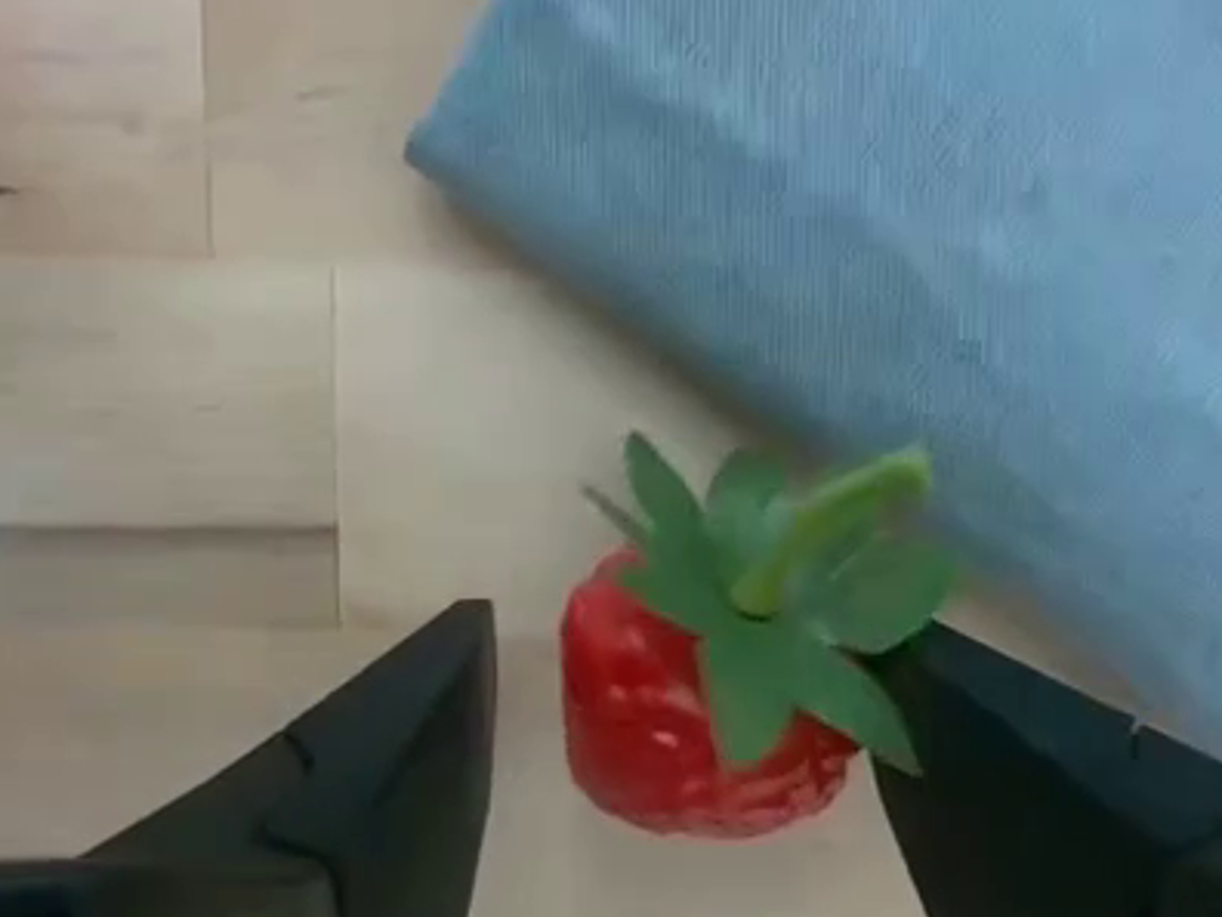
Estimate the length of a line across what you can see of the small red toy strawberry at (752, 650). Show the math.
Real size ≈ 4.1 cm
Opposite edges: (743, 834), (763, 458)
Size in pixels = √((763 − 743)² + (834 − 458)²) = 377 px
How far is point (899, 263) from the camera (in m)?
0.103
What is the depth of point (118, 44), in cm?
11.3
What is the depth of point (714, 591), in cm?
9.8
